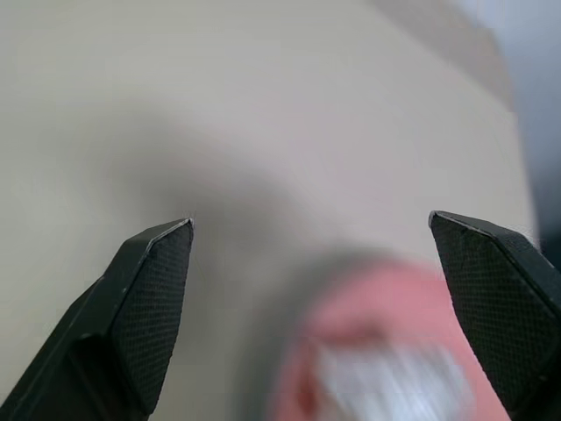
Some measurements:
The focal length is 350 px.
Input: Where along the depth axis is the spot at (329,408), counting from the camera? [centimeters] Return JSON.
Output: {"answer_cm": 15.4}
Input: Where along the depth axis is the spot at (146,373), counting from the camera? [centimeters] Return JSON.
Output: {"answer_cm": 6.8}
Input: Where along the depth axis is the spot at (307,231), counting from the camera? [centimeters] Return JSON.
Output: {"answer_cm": 21.5}
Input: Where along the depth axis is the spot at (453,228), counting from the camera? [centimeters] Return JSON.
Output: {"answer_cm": 8.9}
